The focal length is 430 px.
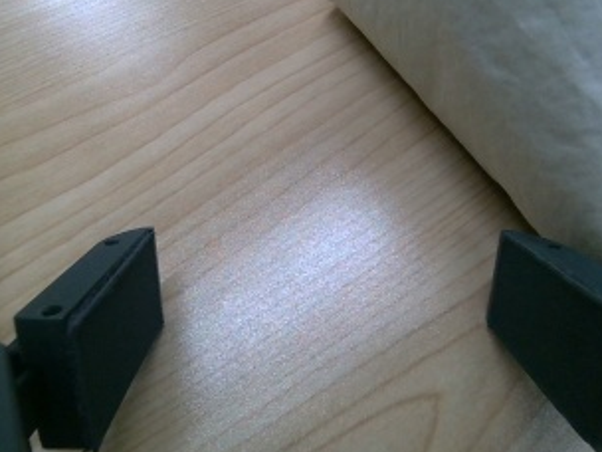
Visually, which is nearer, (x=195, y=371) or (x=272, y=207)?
(x=195, y=371)

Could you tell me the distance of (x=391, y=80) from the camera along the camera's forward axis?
0.472ft

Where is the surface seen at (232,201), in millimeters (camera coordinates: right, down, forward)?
(-19, -7, 120)

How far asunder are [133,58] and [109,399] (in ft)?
0.390

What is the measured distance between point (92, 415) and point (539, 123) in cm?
10.0

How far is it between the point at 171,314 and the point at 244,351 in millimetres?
21

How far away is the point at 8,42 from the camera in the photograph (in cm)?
14.9

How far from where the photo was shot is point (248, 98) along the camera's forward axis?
13.9 centimetres

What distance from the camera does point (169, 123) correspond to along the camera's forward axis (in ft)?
0.436

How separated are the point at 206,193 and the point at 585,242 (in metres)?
0.090

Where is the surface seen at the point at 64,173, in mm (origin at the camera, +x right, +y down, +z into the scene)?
(-69, -15, 123)

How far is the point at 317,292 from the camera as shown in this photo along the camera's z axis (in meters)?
0.108

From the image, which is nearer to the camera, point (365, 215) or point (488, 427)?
point (488, 427)

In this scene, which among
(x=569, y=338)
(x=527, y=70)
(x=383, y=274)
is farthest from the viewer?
(x=383, y=274)

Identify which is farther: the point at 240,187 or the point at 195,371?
the point at 240,187

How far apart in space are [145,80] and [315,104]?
5.7 centimetres

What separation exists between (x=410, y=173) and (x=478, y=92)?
0.106ft

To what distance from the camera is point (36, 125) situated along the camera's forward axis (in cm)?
13.1

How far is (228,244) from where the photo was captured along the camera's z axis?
0.114m

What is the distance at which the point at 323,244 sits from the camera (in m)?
0.114

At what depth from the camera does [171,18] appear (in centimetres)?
15.7

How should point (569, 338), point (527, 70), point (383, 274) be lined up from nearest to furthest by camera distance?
point (569, 338) → point (527, 70) → point (383, 274)

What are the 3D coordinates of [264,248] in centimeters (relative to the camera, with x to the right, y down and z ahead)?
(-1.0, 0.6, 11.3)
